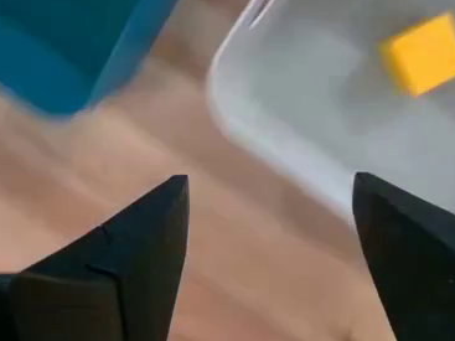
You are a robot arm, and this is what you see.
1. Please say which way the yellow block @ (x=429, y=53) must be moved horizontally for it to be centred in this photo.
left
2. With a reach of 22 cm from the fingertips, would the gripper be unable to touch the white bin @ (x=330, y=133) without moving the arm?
no
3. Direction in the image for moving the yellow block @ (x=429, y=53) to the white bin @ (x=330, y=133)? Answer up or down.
down
